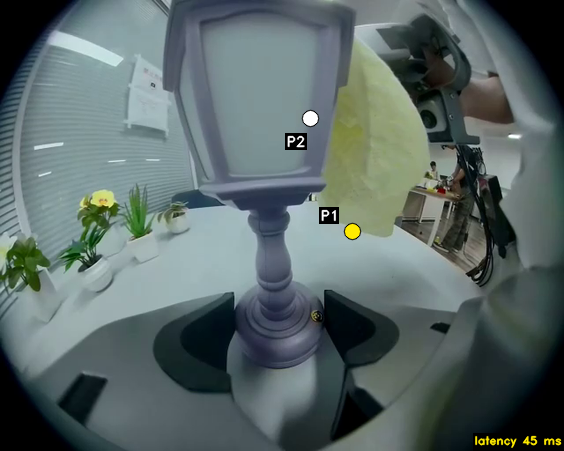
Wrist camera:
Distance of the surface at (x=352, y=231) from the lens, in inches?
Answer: approximately 10.2 inches
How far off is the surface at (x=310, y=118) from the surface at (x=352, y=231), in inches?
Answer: approximately 10.8 inches
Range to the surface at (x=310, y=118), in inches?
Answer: approximately 1.1 inches
